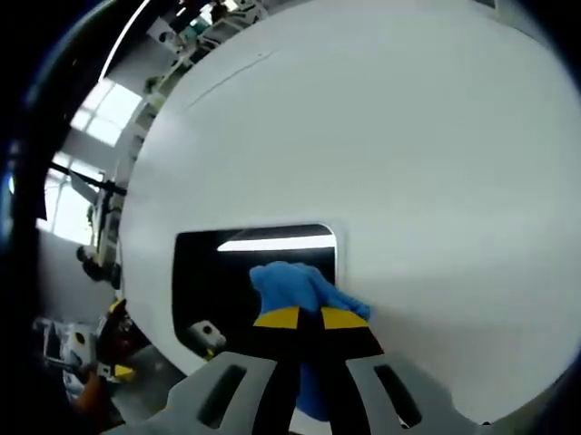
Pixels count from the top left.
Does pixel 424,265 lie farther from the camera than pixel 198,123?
No
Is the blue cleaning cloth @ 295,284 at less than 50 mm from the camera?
No
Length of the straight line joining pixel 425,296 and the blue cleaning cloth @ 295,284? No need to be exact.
91 mm
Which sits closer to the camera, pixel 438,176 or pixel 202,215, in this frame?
Pixel 438,176
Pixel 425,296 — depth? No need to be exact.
105 mm
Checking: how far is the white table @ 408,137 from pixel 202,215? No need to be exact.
243 mm
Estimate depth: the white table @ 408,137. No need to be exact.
133 mm
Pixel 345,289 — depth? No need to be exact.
130 mm
